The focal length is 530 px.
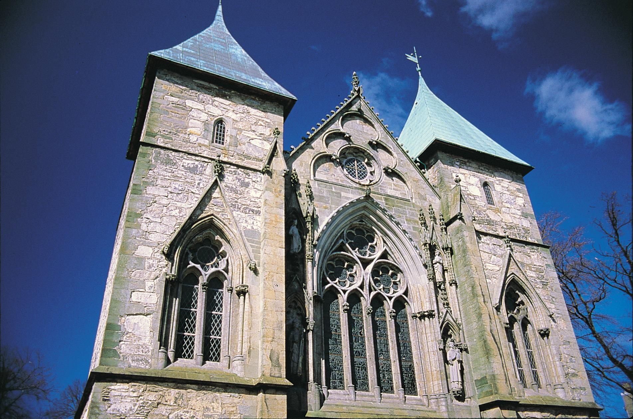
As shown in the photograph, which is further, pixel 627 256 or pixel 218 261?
pixel 627 256

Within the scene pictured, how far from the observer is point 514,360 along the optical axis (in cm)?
1296

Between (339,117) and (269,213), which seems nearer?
(269,213)

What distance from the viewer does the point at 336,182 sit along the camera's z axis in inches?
551

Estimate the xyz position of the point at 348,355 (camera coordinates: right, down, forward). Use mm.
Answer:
(707, 3225, 11664)

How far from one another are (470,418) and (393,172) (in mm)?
6829

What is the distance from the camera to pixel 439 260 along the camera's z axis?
44.8 ft

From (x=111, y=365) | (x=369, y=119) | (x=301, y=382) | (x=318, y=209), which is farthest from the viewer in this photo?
(x=369, y=119)

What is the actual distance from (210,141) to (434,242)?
249 inches

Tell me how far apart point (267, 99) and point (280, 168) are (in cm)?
256

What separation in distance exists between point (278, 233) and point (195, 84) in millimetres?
4745

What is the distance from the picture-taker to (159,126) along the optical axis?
1216 centimetres

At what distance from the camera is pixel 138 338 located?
9.31m

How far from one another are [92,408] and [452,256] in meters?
9.36

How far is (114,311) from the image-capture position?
30.6ft

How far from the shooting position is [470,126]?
60.9 feet

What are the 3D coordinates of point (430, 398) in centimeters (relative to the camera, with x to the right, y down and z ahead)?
(256, 422, 1177)

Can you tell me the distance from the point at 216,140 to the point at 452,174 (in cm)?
727

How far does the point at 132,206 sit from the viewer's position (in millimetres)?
10711

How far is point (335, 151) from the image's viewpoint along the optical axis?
14.7m

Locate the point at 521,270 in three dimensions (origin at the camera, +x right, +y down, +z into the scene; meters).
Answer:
(5.65, 1.70, 14.52)

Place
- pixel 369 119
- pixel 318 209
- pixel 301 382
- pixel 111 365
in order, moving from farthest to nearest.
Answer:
1. pixel 369 119
2. pixel 318 209
3. pixel 301 382
4. pixel 111 365

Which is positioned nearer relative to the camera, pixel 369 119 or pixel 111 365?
pixel 111 365
